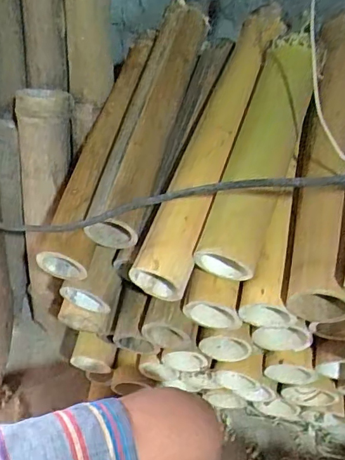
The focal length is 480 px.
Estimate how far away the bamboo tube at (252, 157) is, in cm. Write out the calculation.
Edges: (305, 33), (218, 276)
Actual span ≈ 31.7 cm
Apparent span = √((305 - 218)² + (276 - 33)²) = 258 px
Distance = focal length · actual span / apparent span = 480 · 31.7 / 258 = 59.0 cm
